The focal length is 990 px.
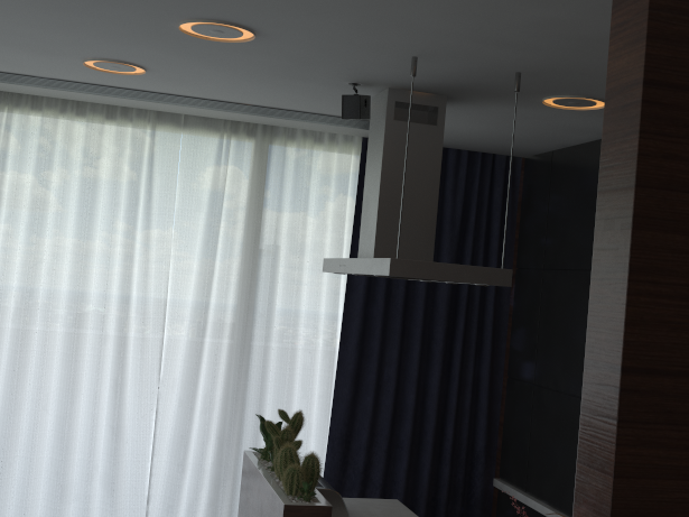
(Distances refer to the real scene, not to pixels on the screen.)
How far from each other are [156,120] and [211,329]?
113cm

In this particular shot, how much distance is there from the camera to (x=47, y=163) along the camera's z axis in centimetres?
500

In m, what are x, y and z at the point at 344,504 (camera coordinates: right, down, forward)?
(0.00, 1.02, 4.16)

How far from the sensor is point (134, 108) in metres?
5.12

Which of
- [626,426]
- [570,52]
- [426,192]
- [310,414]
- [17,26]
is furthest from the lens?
[310,414]

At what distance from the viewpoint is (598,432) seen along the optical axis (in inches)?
55.3

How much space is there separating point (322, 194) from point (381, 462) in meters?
1.48

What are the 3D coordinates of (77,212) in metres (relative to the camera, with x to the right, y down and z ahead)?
(-1.36, -0.24, 5.08)

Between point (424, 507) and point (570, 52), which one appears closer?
point (570, 52)

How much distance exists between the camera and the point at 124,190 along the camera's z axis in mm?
5145

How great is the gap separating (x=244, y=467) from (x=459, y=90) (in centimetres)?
193

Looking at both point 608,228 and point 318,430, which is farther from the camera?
point 318,430

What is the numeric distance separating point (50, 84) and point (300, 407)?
2.11 metres

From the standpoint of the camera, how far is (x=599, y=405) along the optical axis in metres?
1.41

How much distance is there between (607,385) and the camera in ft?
4.57

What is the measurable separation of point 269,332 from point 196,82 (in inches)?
63.3

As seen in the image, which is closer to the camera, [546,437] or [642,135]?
[642,135]

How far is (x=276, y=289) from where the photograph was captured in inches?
210

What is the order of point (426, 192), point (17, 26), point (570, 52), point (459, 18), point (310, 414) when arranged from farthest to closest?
point (310, 414)
point (426, 192)
point (17, 26)
point (570, 52)
point (459, 18)

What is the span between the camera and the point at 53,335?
5.05 metres

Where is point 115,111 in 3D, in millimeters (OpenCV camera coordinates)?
(-1184, -762, 5139)

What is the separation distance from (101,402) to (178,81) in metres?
1.81

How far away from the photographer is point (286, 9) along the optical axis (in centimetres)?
291
